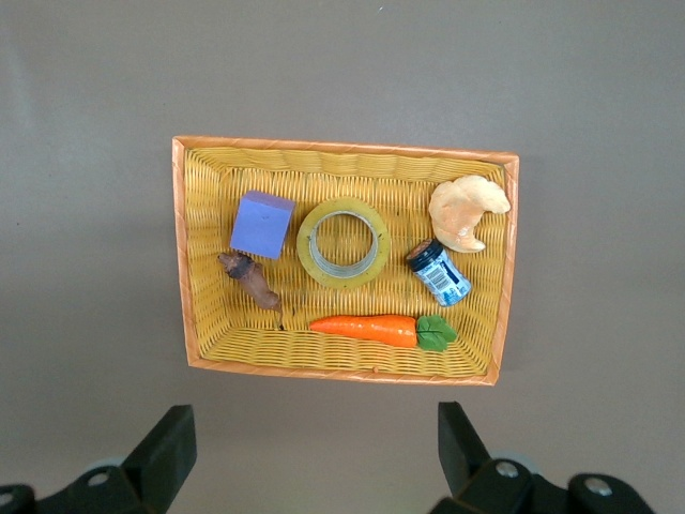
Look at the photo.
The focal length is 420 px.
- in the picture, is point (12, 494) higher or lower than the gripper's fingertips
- Lower.
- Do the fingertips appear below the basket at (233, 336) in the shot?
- Yes.
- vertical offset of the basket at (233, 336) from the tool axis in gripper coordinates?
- 9.0 cm down.
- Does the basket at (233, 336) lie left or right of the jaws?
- Left.
